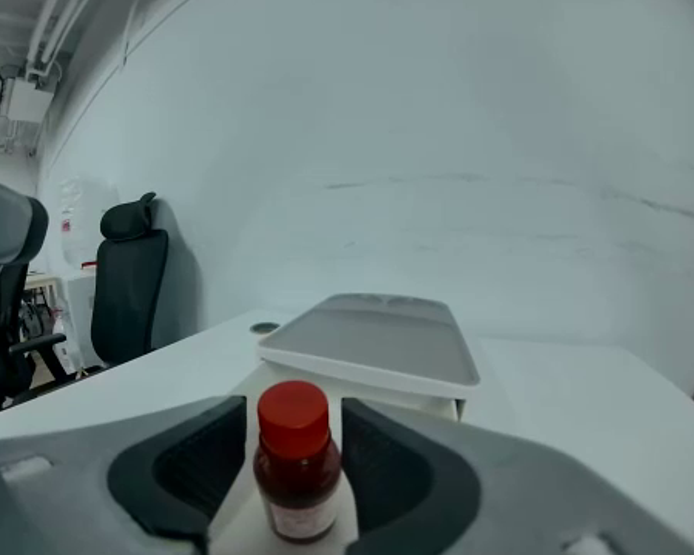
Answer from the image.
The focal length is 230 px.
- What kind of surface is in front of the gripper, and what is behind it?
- There is a white tabletop with a plain pale wall behind it.
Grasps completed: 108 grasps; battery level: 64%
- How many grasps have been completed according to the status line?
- The status line says 108 grasps have been completed.
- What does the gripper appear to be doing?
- It seems to be grasping a small bottle, perhaps to pick it up or put it down.
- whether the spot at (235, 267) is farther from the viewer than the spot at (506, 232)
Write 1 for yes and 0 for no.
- 1
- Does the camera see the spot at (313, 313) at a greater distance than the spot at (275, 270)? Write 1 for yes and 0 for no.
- 0
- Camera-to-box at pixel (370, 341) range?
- 244 mm
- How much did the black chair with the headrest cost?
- Can't tell from the photo.
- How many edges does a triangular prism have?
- Nine edges
